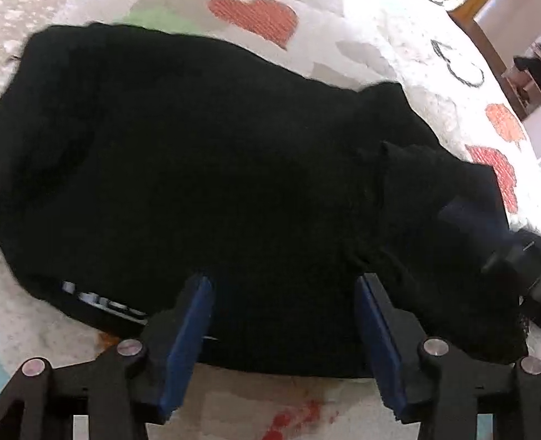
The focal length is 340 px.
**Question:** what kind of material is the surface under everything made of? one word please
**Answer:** fabric

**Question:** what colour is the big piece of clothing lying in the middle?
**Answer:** black

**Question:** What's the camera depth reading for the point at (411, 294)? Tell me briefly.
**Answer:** It's 168 mm away.

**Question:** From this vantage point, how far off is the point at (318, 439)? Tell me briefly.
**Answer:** Around 148 mm.

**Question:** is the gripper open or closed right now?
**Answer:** the gripper is open.

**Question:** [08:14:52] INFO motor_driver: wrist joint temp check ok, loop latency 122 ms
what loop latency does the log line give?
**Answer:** 122 ms

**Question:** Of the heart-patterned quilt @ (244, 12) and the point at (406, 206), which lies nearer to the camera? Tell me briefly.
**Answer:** The point at (406, 206), it seems.

